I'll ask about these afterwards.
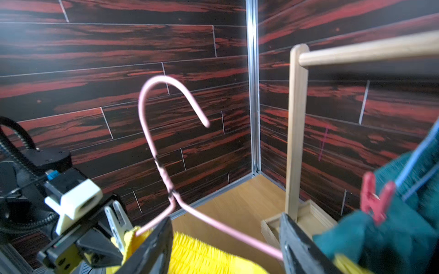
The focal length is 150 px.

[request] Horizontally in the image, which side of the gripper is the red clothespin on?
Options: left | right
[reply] right
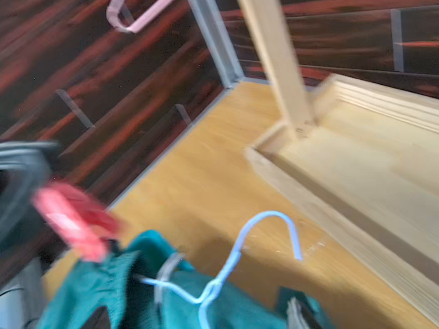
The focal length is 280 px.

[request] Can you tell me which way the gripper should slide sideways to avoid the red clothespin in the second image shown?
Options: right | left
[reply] right
